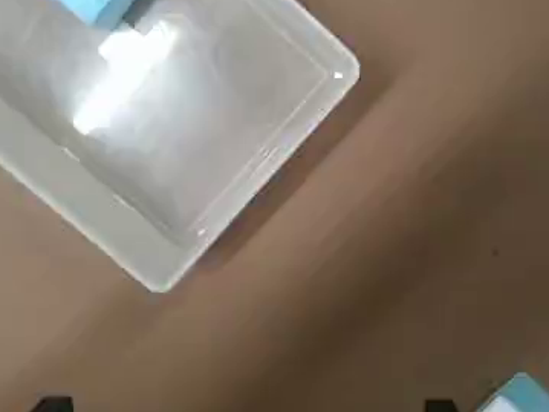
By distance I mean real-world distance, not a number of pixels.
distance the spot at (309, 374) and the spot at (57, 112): 0.350 m
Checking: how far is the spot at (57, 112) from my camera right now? 0.552 m
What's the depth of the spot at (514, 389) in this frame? 0.586 m
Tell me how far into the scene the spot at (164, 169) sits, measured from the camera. 0.559 m
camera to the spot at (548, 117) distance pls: 0.540 m
